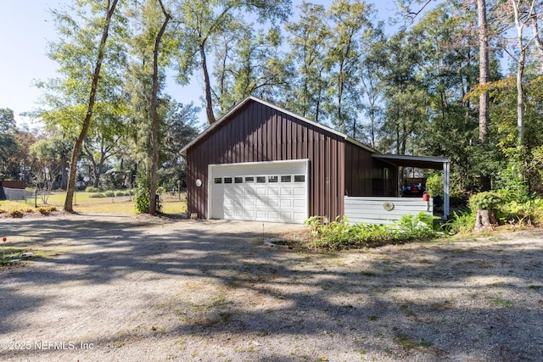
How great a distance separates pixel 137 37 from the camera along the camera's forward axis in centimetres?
1541

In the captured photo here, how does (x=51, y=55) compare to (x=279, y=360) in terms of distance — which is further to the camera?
(x=51, y=55)

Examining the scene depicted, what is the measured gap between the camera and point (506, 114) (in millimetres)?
12406

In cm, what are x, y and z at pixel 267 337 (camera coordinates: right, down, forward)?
(-4, 145, 264)

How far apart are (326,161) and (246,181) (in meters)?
3.41

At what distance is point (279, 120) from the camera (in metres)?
10.5

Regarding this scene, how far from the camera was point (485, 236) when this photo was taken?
642 centimetres

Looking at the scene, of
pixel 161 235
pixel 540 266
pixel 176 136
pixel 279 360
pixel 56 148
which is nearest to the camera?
pixel 279 360

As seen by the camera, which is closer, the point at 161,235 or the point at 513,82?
the point at 161,235

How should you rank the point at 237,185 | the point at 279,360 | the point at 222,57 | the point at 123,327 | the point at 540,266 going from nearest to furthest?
1. the point at 279,360
2. the point at 123,327
3. the point at 540,266
4. the point at 237,185
5. the point at 222,57

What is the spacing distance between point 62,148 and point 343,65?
43.8 metres

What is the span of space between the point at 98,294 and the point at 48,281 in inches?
51.5

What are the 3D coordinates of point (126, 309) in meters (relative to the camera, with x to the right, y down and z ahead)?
(-1.70, 1.51, 3.36)

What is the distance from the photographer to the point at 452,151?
1560cm

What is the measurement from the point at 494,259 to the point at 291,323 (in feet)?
12.6

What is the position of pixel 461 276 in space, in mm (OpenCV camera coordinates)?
(2672, 1345, 4020)

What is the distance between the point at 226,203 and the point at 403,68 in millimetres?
18616

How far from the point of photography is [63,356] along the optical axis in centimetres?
244

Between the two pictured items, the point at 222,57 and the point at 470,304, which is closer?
the point at 470,304

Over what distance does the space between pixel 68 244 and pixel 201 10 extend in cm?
1669

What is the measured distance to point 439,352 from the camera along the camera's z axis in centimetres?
231

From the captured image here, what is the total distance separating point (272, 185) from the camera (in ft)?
35.4

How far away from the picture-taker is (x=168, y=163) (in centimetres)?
3294
